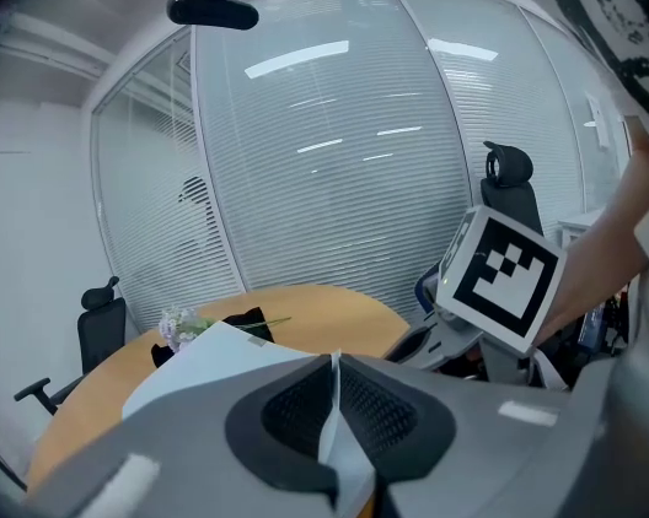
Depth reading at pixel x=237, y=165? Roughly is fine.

71 cm.

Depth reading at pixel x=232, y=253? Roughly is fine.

79 cm.

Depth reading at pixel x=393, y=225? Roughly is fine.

72 cm.

